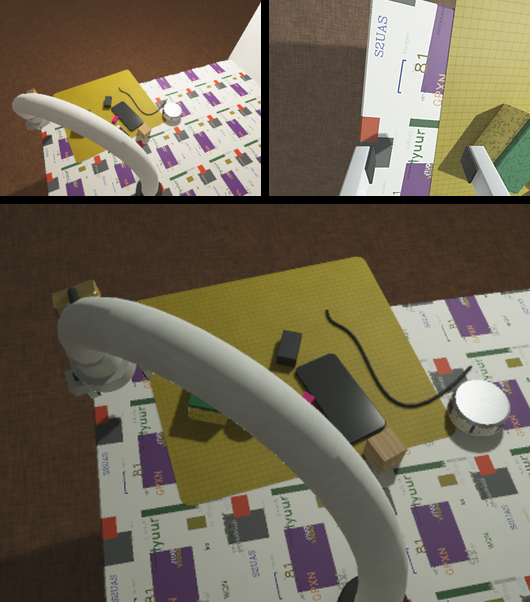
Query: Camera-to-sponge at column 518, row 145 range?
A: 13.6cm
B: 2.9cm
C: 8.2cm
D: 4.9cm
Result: A
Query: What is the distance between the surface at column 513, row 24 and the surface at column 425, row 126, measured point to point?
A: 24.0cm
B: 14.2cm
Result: B
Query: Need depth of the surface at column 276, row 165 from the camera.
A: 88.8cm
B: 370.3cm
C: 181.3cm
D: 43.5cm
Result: A
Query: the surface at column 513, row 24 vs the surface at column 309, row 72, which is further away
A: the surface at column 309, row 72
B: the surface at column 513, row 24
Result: A
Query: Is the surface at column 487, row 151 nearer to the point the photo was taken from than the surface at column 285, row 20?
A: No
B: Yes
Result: B
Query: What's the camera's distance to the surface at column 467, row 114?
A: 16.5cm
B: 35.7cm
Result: A
